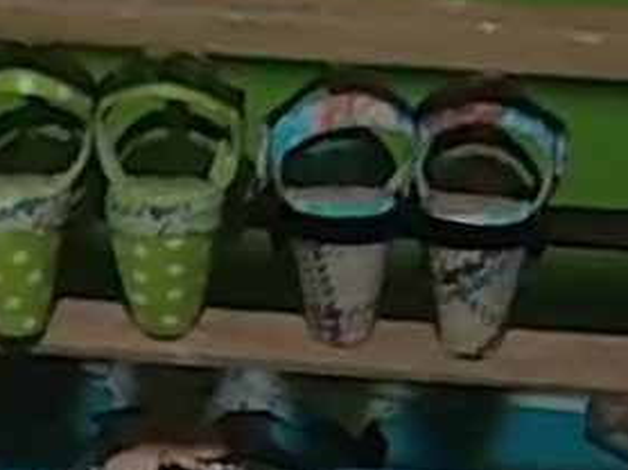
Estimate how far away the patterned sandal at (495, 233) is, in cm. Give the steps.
Opposite edges: (480, 75), (480, 357)
Actual span: about 15.2 cm
Apparent span = 357 - 75 = 282 px
Focal length: about 1520 px
Distance = focal length * actual span / apparent span = 1520 * 15.2 / 282 = 81.9 cm
